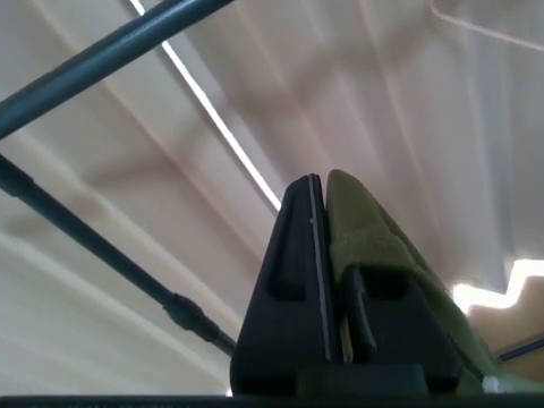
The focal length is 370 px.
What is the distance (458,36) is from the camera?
546 mm

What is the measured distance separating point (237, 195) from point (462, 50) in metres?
0.443

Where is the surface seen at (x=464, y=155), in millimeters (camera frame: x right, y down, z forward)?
(376, -94, 694)

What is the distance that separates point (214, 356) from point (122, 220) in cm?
53.5

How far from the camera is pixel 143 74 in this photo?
51.6 cm

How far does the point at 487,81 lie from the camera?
601 mm

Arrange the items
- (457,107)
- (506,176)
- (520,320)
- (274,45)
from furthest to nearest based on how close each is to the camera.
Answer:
(520,320) > (506,176) > (457,107) > (274,45)

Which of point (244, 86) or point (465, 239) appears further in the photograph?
point (465, 239)

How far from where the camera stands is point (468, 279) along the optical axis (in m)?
0.981

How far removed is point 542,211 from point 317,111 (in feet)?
2.116

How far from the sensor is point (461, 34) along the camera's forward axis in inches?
21.47

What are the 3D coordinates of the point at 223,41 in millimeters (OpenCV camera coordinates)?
(-64, -221, 505)

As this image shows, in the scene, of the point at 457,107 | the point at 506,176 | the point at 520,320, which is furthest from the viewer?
the point at 520,320

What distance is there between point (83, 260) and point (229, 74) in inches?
17.95

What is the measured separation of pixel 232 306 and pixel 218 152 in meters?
0.408

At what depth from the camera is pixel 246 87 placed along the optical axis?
551 mm

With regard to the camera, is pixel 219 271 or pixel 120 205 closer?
pixel 120 205

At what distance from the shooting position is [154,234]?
0.682 metres

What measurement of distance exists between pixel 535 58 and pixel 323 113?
0.370m

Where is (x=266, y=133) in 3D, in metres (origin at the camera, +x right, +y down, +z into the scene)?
(-0.007, -0.115, 0.601)

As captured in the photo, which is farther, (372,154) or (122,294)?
(122,294)

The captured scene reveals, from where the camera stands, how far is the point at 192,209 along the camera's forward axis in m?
0.681

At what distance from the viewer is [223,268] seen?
2.587 feet
